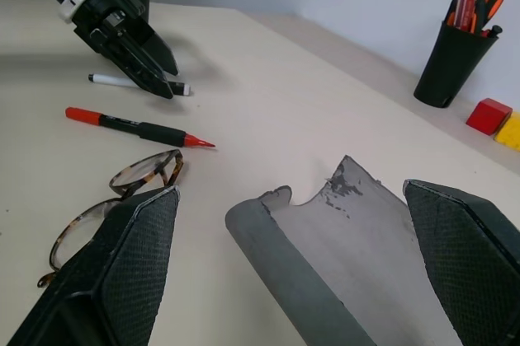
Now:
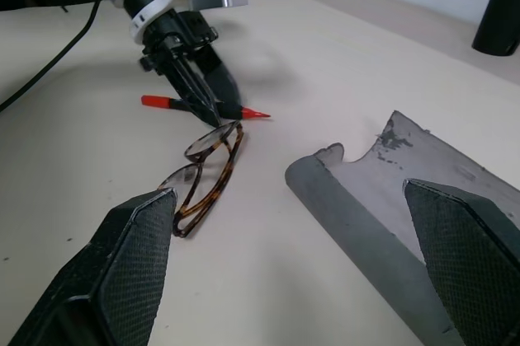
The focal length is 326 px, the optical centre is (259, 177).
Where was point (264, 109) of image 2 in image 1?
[209, 139]
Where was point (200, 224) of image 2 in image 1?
hidden
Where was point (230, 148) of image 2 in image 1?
[166, 180]
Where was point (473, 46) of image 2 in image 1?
[414, 95]
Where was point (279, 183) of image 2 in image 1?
[220, 227]
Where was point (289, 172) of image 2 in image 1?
[230, 215]
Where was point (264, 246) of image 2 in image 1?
[194, 306]
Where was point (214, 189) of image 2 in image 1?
hidden
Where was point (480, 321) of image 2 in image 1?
on the gripper
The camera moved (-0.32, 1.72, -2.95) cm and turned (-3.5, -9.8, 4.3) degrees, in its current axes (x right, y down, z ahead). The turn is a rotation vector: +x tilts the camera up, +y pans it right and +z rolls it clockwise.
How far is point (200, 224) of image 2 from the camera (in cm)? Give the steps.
In image 1: hidden, so can't triangulate
Estimated depth ≈ 24.0 cm
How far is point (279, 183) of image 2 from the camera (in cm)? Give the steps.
In image 1: (220, 227)
Lens distortion: small
Without the rotation = (220, 227) rotated by (3.5, 9.8, -4.3) degrees = (279, 207)
Shift in y = 207 - 183 = 24 px
Pixels from centre = 207 - 177 = 30 px
Depth = (focal length * move down - pixels from centre * move ahead) / shift = (326 * 1.72 - 30 * (-2.95)) / 24 = (560.72 - (-88.5)) / 24 = 649.22 / 24 = 27.1 cm
